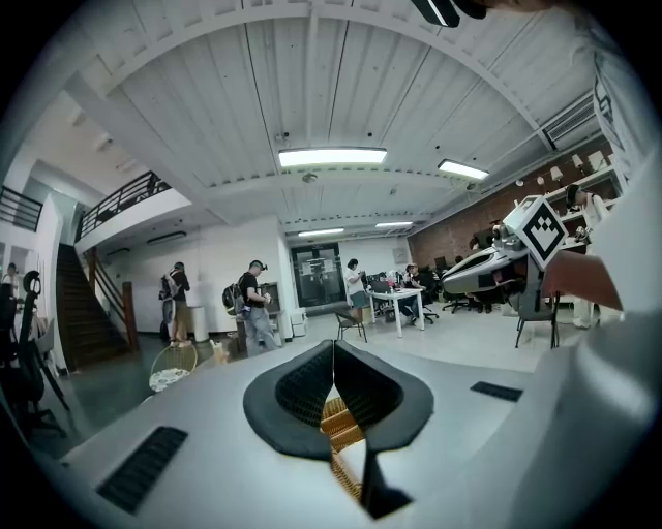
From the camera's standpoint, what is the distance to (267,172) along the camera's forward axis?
2.050 meters

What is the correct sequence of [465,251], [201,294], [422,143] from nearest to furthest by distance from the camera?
[422,143]
[201,294]
[465,251]

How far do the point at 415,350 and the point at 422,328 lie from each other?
765 mm

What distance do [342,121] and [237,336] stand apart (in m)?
3.887

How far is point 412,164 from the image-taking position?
2242 mm

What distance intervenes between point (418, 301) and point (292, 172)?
303.9 centimetres

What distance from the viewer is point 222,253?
3.026 m

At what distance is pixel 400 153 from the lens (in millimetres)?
1970

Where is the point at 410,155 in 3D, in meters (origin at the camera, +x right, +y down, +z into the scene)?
(1.243, -1.704, 2.007)

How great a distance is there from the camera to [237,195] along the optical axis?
2168 mm

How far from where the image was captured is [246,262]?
122.05 inches

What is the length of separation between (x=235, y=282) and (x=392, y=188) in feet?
12.736

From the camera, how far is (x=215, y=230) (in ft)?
10.009

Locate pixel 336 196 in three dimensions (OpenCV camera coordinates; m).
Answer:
(0.121, -1.411, 3.131)

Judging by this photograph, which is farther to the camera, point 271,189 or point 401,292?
point 401,292

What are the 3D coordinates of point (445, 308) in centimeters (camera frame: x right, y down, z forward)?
(287.1, 113.0, 332.9)

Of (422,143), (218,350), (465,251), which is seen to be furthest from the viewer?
(465,251)

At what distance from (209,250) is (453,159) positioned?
5200 millimetres

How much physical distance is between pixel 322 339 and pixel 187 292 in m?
3.188

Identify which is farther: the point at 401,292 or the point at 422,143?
the point at 401,292

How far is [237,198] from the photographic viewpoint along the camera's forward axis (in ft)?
8.006

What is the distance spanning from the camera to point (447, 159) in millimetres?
1671

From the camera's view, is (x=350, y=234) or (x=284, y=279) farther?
(x=350, y=234)
